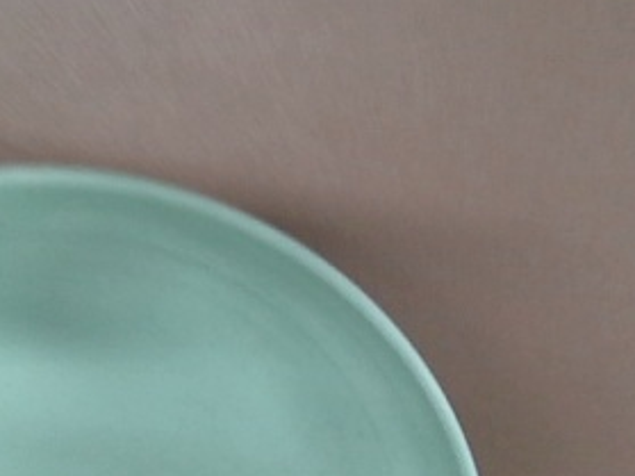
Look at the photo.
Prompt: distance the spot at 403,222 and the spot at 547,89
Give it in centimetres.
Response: About 4.3 centimetres.

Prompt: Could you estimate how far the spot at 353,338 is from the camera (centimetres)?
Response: Looks like 19.0 centimetres.

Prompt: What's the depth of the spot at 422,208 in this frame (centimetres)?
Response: Close to 20.8 centimetres.

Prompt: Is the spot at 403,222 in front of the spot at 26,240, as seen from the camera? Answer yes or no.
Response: no

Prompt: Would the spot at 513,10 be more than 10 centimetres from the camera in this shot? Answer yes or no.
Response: yes

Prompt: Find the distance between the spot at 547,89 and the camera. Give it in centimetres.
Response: Maybe 21.1 centimetres.

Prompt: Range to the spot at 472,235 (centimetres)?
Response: Roughly 21.1 centimetres.

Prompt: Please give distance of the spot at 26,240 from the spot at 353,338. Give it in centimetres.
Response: Estimated: 7.2 centimetres.

